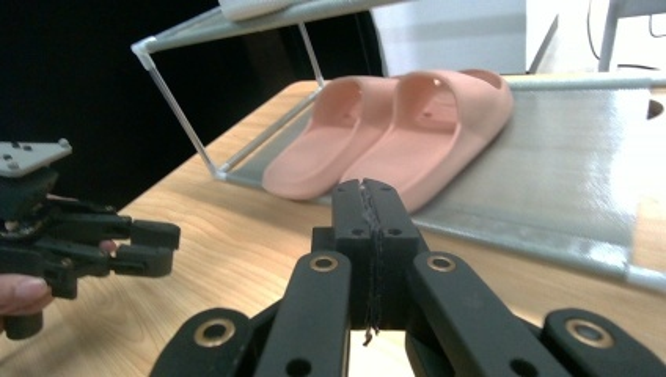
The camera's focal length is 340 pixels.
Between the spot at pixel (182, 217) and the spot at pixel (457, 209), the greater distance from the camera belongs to the spot at pixel (182, 217).
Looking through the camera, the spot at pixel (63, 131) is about 103 cm away.
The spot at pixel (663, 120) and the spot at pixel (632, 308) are 21 cm apart.
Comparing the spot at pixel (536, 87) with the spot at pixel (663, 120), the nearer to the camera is the spot at pixel (663, 120).
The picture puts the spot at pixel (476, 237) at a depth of 26 cm.
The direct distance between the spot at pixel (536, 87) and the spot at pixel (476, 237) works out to 25 cm.
